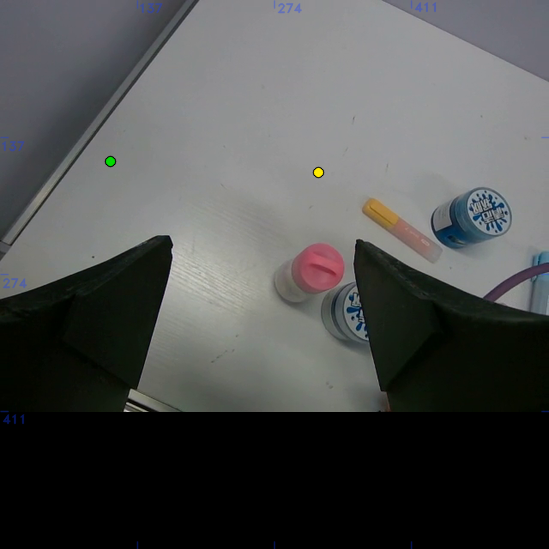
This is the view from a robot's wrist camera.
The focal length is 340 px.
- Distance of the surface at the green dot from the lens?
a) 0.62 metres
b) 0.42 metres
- b)
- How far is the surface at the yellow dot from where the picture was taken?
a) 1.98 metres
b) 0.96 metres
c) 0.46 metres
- c)
